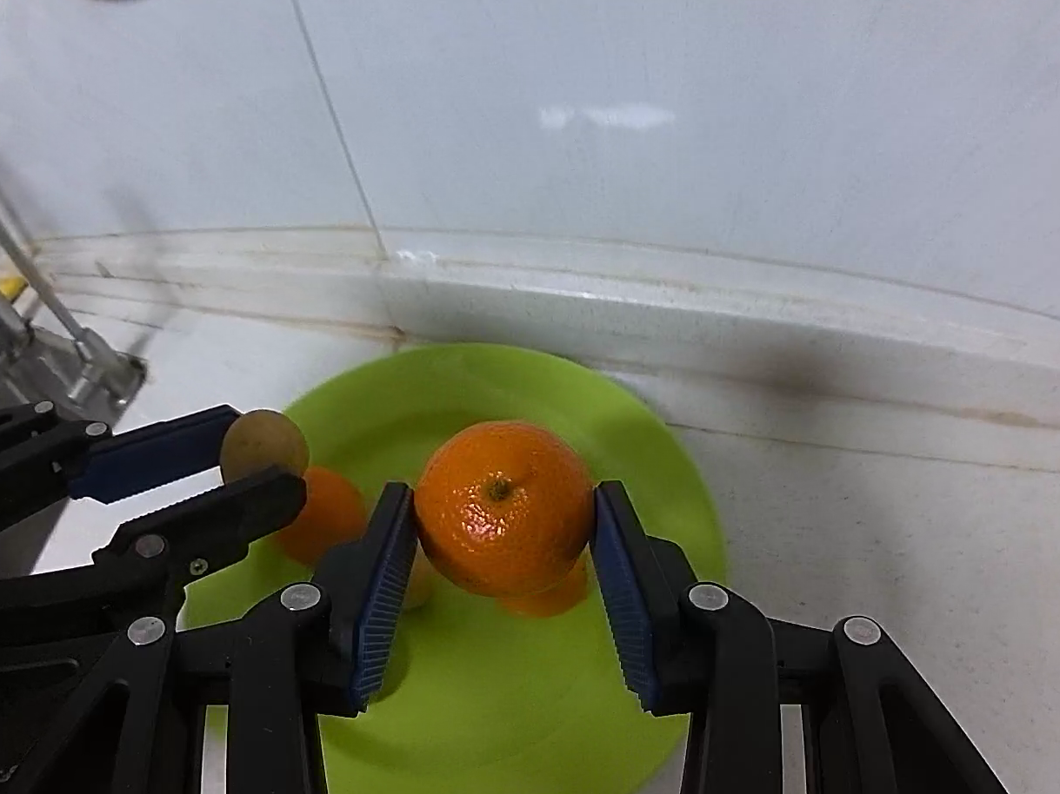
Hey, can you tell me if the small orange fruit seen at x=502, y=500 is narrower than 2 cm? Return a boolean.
False

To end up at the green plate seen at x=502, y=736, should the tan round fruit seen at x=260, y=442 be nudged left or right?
right

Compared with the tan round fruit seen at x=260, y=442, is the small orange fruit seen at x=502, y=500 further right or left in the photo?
right

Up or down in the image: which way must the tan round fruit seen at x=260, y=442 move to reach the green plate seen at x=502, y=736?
down

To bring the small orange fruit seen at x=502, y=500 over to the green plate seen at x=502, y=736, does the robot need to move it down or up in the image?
down

